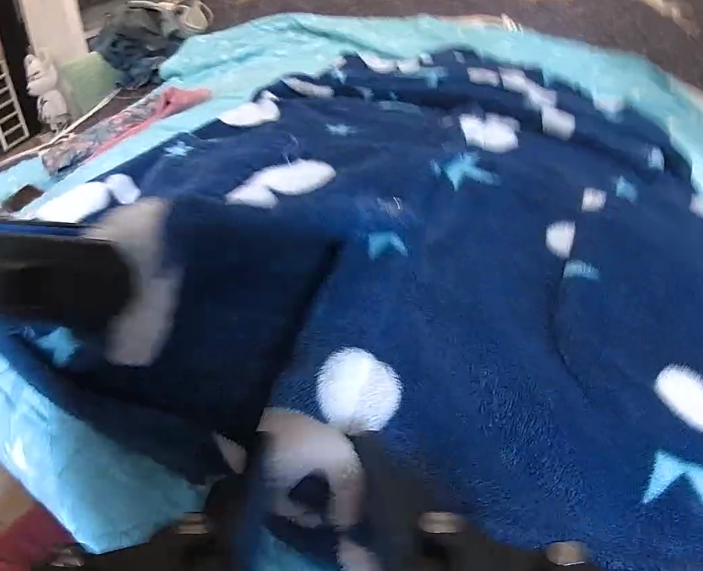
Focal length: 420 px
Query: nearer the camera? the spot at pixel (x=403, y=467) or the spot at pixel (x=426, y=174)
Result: the spot at pixel (x=403, y=467)
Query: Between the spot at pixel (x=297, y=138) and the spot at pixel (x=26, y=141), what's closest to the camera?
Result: the spot at pixel (x=297, y=138)
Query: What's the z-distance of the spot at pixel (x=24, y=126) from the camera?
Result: ~2.82 m
